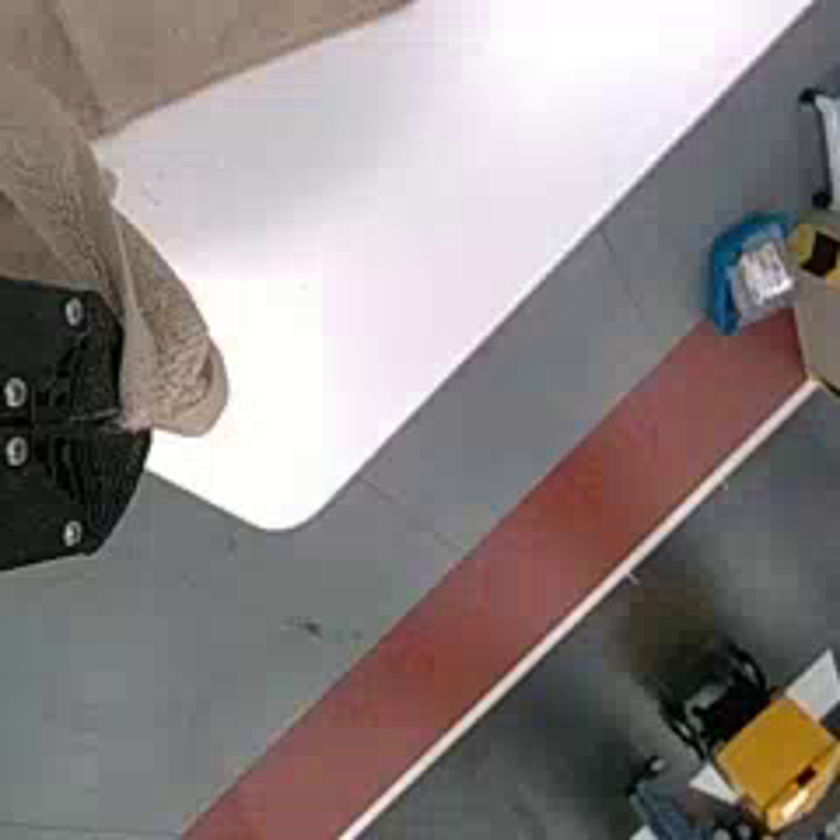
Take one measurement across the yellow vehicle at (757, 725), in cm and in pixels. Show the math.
Real span ≈ 50.7 cm
Edges: (719, 764), (786, 697)
Span in the image = √((786 − 719)² + (764 − 697)²) = 95 px
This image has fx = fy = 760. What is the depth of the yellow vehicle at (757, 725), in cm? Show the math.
Distance from the camera = focal length × real span / span in the image = 760 × 50.7 / 95 = 405.6 cm
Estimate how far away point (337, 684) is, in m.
2.32
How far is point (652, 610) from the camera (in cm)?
335.3
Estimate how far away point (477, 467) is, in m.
2.08
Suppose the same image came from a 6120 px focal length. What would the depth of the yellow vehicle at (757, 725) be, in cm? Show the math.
Distance from the camera = focal length × real span / span in the image = 6120 × 50.7 / 95 = 3266.1 cm
